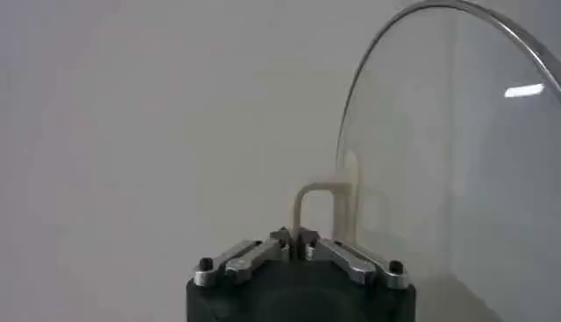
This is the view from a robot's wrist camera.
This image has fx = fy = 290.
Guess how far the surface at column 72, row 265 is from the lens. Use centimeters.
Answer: About 61.7 cm
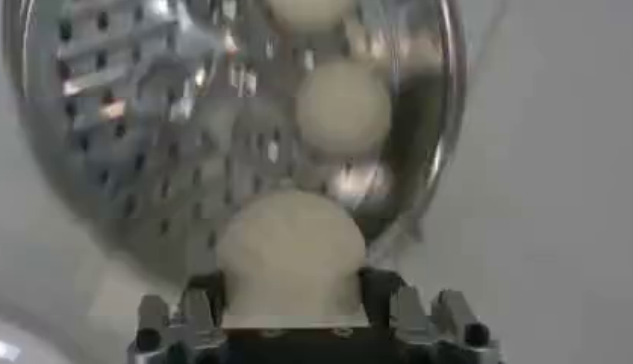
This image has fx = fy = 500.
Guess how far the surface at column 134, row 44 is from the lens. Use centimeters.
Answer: About 31.5 cm
